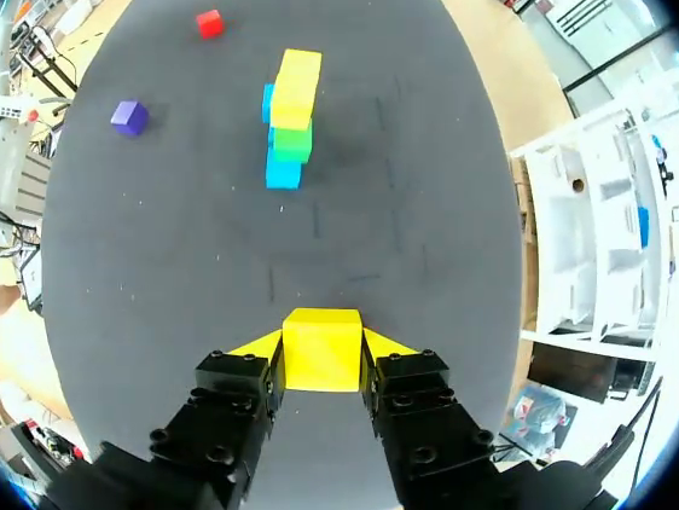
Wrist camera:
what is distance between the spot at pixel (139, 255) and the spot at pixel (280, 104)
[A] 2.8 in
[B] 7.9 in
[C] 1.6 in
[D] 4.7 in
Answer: [B] 7.9 in
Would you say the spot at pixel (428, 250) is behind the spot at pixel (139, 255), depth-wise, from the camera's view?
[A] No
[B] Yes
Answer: [B] Yes
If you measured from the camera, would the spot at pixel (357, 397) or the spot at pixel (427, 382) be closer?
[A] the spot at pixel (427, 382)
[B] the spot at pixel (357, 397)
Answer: [A] the spot at pixel (427, 382)
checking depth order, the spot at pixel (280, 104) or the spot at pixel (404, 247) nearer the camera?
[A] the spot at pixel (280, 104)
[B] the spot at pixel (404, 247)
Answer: [A] the spot at pixel (280, 104)
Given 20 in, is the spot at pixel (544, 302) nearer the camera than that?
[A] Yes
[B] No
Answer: [B] No
